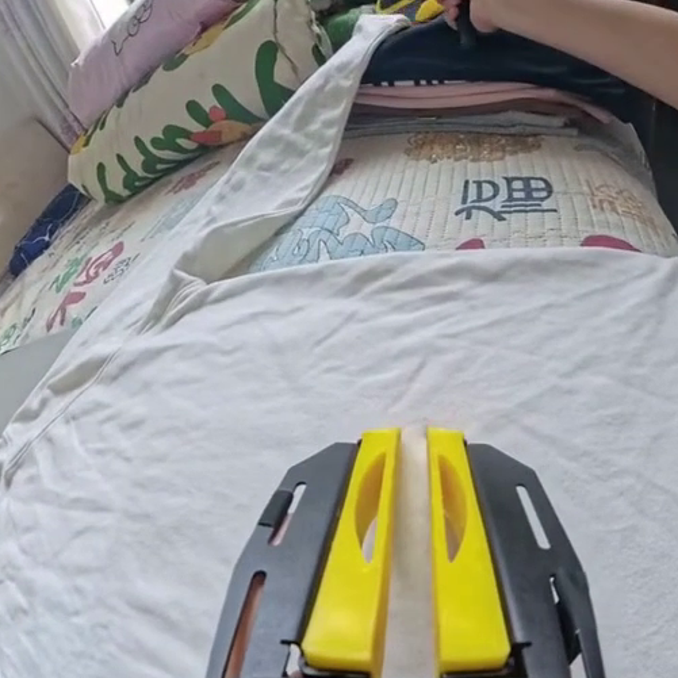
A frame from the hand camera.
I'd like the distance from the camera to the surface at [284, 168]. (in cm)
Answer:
Around 71 cm.
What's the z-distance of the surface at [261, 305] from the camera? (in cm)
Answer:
It's 39 cm away.
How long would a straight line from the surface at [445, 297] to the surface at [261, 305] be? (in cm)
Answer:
18 cm
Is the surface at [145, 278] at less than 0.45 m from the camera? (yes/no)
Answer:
no
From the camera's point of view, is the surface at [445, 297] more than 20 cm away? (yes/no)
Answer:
yes
